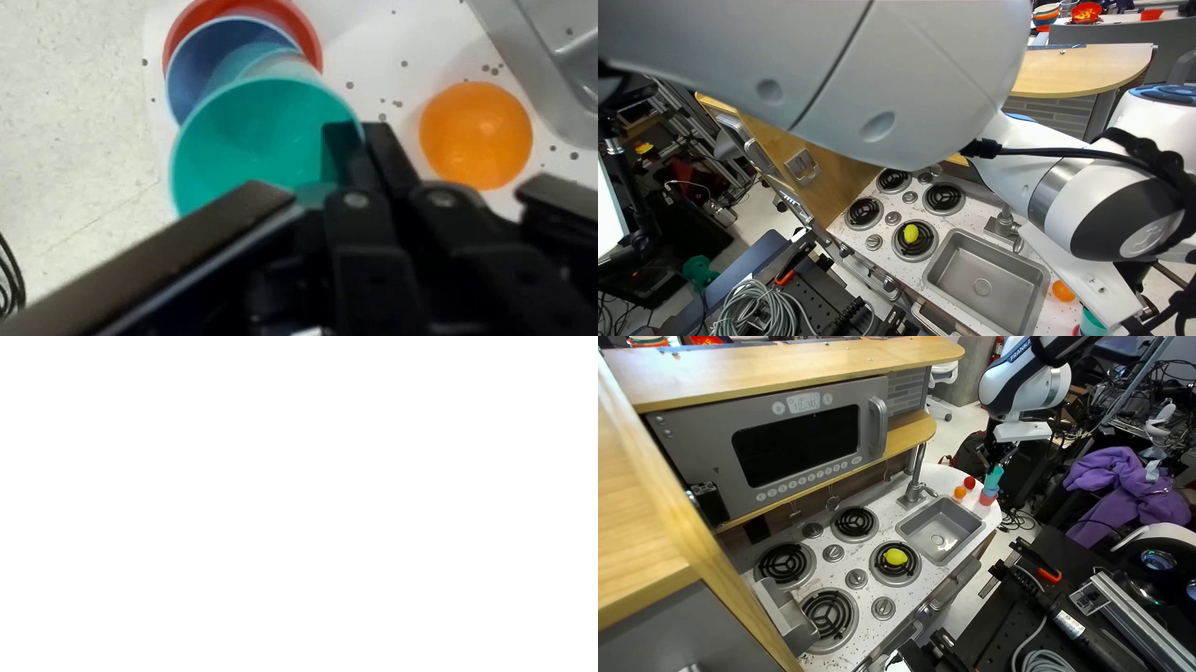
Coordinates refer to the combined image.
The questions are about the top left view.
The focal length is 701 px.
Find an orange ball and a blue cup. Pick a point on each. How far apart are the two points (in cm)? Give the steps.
Orange ball: at (477, 135), depth ≈ 25.8 cm
Blue cup: at (201, 64), depth ≈ 23.4 cm
Difference across the image ≈ 10.3 cm
Depth difference = 25.8 - 23.4 = 2.4 cm
Straight-line distance = sqrt(difference across the image^2 + depth difference^2) = sqrt(10.3^2 + 2.4^2) = 10.6 cm
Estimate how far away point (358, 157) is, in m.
0.153
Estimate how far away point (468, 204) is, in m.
0.126
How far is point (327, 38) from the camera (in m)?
0.291
